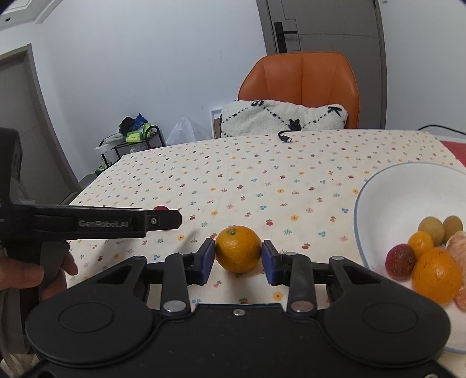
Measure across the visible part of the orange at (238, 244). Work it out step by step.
True size ~ 3.5 cm
Edge pixels: (238, 225), (238, 273)
Apparent size = 273 - 225 = 48 px
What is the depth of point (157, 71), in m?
1.505
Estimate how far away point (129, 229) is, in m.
0.141
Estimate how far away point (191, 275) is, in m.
0.093
